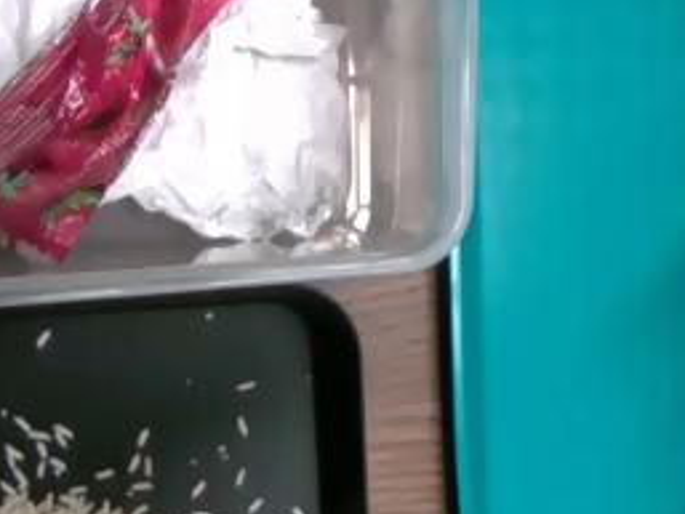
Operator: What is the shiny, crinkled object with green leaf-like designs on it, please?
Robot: A red plastic wrapper
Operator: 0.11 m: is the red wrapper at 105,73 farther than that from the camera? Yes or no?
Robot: Yes.
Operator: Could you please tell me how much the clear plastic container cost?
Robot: I'm sorry, but the photo can't tell me what the container cost.
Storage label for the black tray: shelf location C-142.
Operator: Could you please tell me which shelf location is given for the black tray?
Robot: C-142
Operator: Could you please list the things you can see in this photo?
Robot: I can see a clear plastic container holding a red wrapper and crumpled white material, a black tray with rice-like grains, and a teal surface, with some wood-look tabletop showing.
